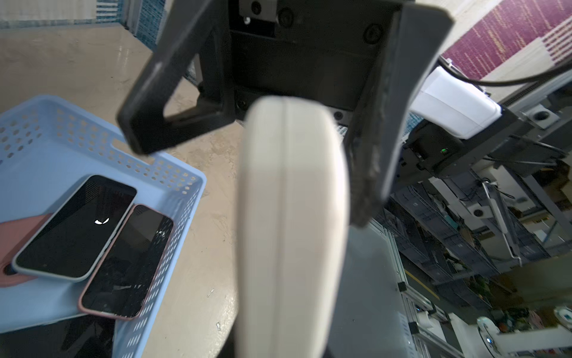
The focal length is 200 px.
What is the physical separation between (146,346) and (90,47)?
0.60 meters

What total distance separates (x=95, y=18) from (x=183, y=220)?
60.4 centimetres

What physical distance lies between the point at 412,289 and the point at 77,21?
1273 mm

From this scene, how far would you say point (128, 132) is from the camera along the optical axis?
0.07 metres

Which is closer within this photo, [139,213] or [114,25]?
[139,213]

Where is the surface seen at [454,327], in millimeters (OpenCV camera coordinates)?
(641, 519, 723)

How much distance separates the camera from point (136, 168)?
0.36 m

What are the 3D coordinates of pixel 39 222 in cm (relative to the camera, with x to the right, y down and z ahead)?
(-31.0, 6.0, 26.0)

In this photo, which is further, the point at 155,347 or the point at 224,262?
the point at 224,262

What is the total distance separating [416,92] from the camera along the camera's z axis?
6.9 cm

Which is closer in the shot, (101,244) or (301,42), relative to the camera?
(301,42)

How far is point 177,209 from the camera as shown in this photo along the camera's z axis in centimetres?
39.1

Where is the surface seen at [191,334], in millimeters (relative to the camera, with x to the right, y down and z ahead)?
(-130, 228, 303)

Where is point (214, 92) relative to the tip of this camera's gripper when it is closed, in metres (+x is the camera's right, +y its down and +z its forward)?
(-0.035, -0.092, 0.016)

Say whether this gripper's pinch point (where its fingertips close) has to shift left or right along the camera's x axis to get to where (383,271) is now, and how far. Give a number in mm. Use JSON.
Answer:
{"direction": "right", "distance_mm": 386}

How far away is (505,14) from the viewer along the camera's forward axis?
49.3cm

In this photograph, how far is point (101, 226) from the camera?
0.949 feet

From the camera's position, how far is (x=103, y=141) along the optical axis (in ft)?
1.09

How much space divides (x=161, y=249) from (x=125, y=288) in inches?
2.51

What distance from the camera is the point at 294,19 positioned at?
0.300 feet

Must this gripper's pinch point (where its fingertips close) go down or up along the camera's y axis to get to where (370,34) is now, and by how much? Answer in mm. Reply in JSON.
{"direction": "up", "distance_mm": 108}

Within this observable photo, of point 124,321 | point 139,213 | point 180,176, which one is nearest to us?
point 124,321

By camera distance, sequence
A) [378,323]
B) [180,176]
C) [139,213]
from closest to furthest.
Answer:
1. [139,213]
2. [180,176]
3. [378,323]

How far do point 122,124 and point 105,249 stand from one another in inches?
11.98

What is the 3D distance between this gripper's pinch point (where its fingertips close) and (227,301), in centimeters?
32.4

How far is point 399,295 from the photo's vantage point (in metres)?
0.70

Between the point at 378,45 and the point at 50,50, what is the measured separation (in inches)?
24.83
